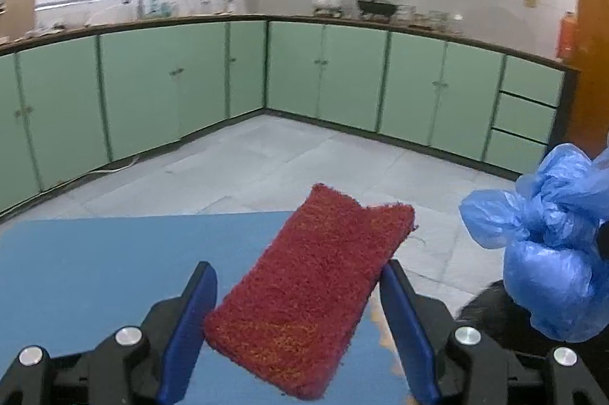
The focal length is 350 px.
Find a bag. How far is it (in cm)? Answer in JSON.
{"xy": [572, 232], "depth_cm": 13.4}
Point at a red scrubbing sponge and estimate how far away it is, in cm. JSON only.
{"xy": [313, 295], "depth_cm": 10.4}
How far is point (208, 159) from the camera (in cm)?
198.2
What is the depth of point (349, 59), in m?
2.277
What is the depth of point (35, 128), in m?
1.288
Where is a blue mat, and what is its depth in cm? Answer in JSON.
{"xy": [67, 295], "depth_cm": 34.7}
